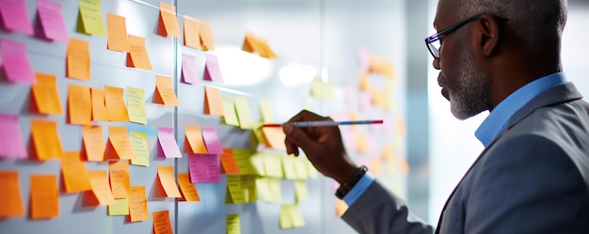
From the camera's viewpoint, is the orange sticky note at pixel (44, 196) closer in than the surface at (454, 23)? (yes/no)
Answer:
yes
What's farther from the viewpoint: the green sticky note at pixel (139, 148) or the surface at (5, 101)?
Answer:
the green sticky note at pixel (139, 148)
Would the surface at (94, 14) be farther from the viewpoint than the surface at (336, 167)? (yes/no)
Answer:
no
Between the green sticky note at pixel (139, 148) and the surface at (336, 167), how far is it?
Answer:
0.67 m
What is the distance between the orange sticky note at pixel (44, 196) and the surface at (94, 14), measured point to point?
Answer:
0.36 m
